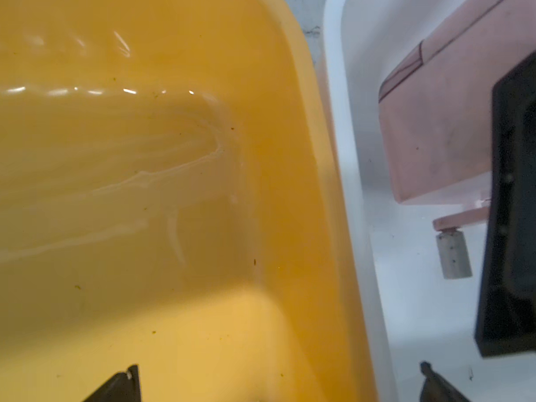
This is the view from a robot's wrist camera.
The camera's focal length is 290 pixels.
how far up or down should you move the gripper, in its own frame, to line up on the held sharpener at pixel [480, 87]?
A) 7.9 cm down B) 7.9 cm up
B) 7.9 cm up
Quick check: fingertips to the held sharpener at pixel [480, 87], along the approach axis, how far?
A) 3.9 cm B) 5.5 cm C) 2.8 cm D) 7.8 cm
B) 5.5 cm
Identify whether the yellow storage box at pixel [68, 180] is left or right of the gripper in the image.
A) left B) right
A) left
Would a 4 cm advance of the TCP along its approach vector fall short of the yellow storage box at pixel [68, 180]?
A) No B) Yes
B) Yes
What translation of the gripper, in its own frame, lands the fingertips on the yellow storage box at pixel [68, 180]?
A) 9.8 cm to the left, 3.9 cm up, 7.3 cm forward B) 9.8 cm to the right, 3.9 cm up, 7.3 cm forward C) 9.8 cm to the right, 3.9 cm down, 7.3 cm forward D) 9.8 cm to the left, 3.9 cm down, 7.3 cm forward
A) 9.8 cm to the left, 3.9 cm up, 7.3 cm forward
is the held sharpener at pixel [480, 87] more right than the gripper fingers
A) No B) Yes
B) Yes
